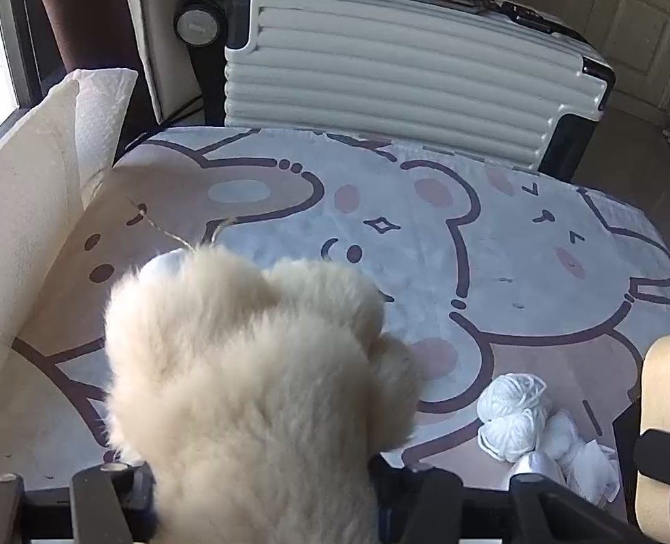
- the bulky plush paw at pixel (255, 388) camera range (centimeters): 10.2
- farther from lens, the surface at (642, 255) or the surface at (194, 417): surface at (642, 255)
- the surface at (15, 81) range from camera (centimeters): 51.1
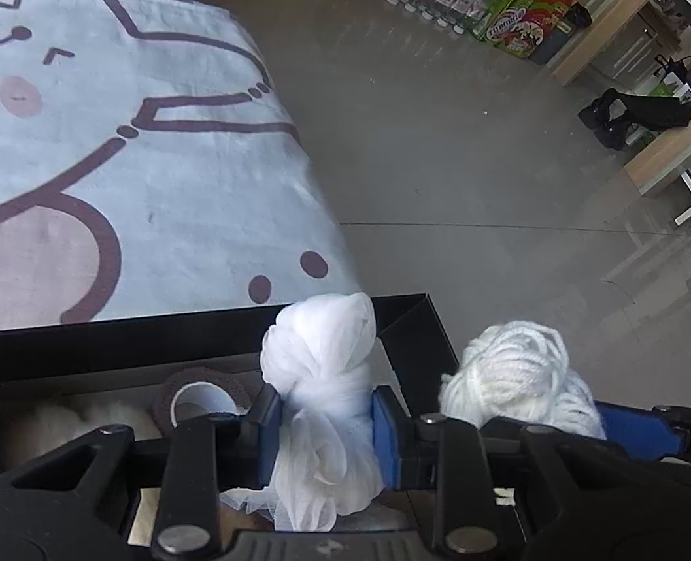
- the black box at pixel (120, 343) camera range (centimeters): 16.4
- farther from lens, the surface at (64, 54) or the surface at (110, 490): surface at (64, 54)
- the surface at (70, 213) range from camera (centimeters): 23.4
